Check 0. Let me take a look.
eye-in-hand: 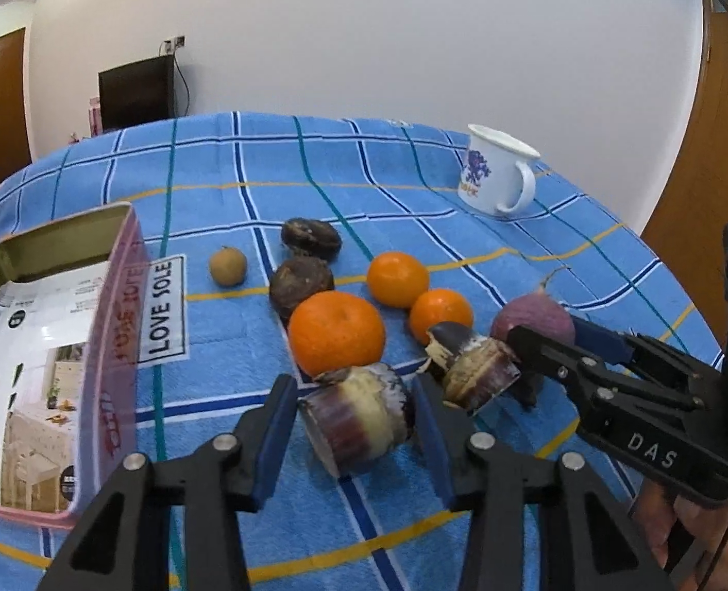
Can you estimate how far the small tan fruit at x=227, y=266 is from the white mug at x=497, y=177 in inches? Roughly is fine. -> About 12 inches.
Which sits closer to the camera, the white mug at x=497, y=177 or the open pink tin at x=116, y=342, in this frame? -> The open pink tin.
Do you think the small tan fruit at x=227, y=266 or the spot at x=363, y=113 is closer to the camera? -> The small tan fruit at x=227, y=266.
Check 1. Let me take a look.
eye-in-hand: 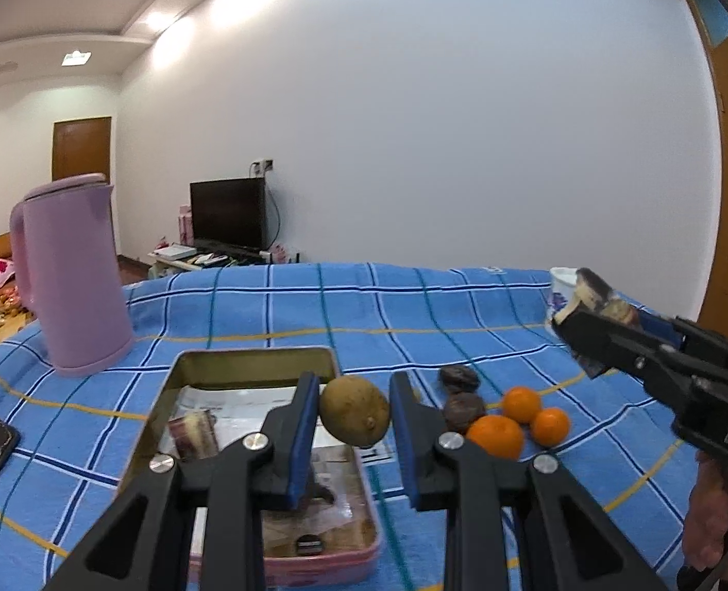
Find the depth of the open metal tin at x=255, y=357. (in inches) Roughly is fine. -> About 11 inches.
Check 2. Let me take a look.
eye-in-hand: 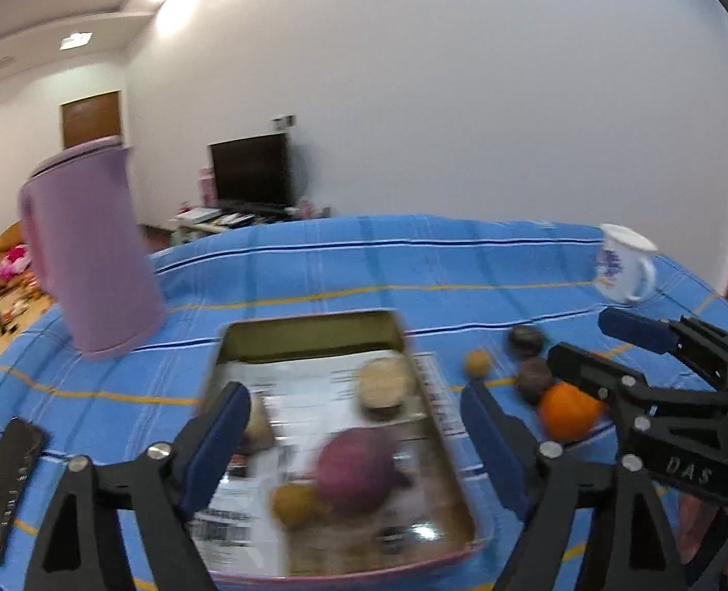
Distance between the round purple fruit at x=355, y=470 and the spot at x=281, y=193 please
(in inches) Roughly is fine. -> About 71 inches.
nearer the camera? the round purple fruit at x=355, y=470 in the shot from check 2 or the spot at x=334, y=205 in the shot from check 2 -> The round purple fruit at x=355, y=470 in the shot from check 2.
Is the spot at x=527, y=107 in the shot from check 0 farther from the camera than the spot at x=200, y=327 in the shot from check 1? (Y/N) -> Y.
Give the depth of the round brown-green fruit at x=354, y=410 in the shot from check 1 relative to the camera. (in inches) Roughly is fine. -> About 4 inches.
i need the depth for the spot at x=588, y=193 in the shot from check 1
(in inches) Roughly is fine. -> About 40 inches.
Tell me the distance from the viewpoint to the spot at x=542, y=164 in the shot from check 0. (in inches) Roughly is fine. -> About 18 inches.
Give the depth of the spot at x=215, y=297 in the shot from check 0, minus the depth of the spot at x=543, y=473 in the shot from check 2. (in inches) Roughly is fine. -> 5 inches.
